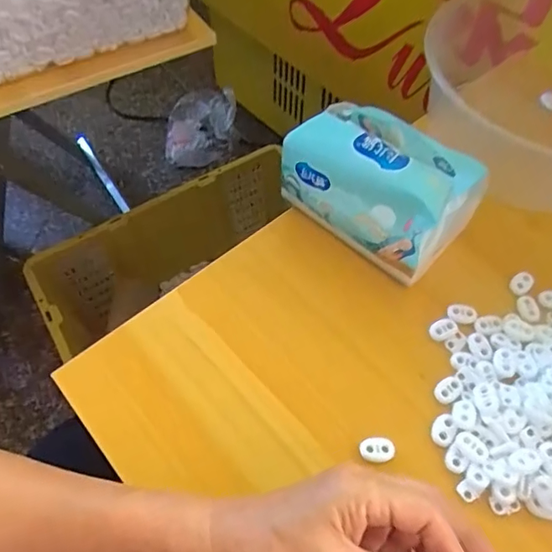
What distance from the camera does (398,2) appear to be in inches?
26.27

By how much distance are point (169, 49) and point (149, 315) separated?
1.141ft

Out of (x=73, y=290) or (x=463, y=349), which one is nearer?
(x=463, y=349)

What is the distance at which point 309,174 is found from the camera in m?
0.393

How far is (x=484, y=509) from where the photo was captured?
32.0 centimetres

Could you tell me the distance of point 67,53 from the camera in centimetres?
55.0

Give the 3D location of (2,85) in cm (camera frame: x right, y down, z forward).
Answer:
(-29.2, -20.3, 53.0)

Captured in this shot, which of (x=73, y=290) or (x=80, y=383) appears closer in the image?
(x=80, y=383)

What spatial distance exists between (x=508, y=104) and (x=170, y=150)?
78.7 centimetres

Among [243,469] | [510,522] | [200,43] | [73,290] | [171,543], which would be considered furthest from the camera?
[73,290]

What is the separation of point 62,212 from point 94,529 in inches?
36.04

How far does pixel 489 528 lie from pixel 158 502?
207 mm

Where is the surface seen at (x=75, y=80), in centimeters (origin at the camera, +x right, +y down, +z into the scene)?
(-21.4, -21.0, 53.2)

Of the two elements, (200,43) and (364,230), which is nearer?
(364,230)

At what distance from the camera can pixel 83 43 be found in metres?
0.541

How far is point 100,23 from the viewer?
53.6cm

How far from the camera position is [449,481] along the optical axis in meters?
0.330

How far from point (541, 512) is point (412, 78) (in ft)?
2.016

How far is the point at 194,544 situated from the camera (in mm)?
262

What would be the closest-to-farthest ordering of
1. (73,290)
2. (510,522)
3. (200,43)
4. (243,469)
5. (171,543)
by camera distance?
(171,543)
(510,522)
(243,469)
(200,43)
(73,290)

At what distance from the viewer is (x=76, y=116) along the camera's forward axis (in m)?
1.232

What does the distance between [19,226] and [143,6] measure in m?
0.732

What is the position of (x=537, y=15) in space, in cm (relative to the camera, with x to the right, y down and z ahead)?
(28.1, -28.0, 53.3)
